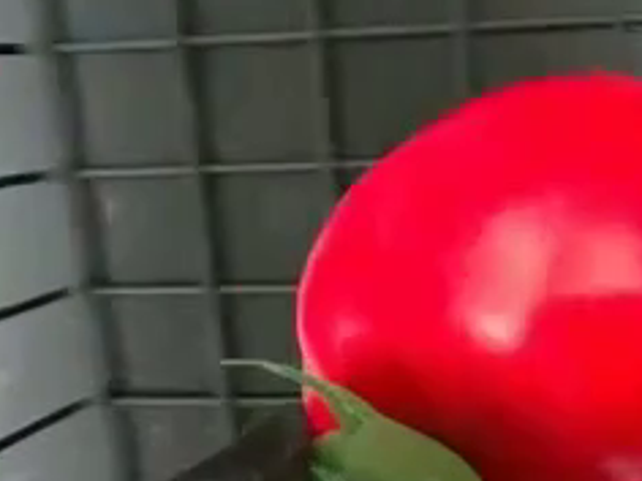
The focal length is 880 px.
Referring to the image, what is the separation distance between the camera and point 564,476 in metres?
0.08

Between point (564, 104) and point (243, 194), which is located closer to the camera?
point (564, 104)

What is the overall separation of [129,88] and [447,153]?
4.49 inches

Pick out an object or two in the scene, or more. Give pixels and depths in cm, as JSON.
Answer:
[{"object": "red tomato", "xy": [599, 379], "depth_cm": 7.3}]

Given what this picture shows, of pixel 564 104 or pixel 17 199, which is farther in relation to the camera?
pixel 17 199

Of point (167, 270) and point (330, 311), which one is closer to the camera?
point (330, 311)

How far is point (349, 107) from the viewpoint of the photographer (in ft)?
0.57

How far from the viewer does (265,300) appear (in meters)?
0.19

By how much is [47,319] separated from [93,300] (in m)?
0.01

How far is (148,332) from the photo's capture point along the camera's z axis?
0.650 feet

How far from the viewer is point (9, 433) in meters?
0.21

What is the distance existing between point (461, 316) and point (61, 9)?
135 millimetres

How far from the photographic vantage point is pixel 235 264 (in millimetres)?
188

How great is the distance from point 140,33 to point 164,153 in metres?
0.02

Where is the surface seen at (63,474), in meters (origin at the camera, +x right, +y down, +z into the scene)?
(-0.057, 0.054, 0.214)

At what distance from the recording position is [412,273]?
0.271 feet

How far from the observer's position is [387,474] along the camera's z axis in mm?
81

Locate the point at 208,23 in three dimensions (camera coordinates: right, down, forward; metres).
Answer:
(-0.020, -0.041, 0.179)
